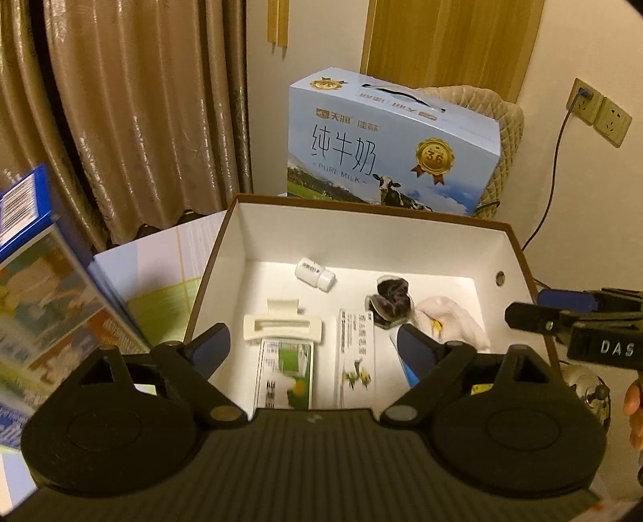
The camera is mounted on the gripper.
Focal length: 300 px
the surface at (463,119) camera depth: 320 millimeters
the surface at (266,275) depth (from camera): 401 millimeters
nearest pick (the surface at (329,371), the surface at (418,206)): the surface at (329,371)
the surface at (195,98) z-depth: 1031 millimeters
